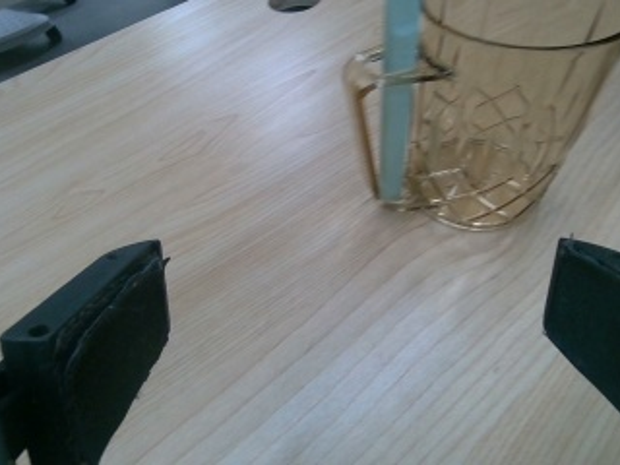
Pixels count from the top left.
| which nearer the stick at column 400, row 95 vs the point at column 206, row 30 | The stick at column 400, row 95. |
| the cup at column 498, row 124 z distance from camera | 163mm. |
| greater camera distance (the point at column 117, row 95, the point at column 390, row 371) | The point at column 117, row 95. |
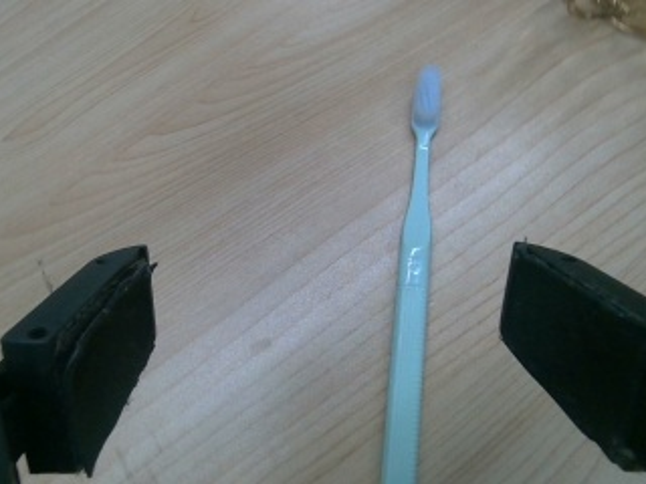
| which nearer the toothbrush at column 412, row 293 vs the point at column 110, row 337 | The point at column 110, row 337. |
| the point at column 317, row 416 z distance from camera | 174mm. |
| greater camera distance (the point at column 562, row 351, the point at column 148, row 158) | The point at column 148, row 158. |
